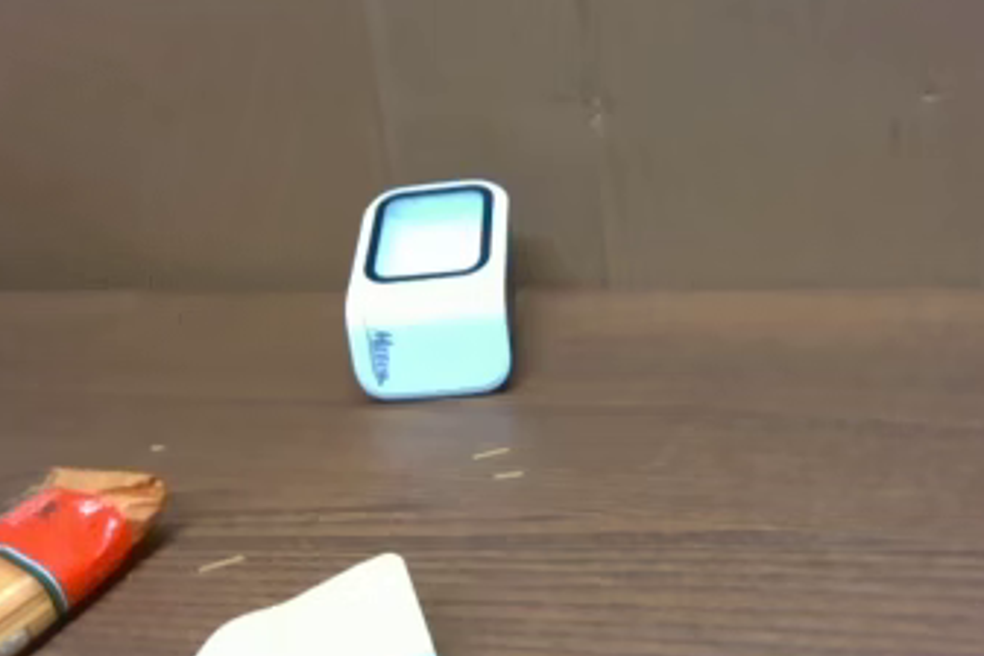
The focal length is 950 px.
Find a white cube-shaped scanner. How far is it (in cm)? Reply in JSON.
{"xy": [426, 306], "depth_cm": 51.6}
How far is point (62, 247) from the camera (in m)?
0.81
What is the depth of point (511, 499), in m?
0.44
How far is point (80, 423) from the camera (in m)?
0.57
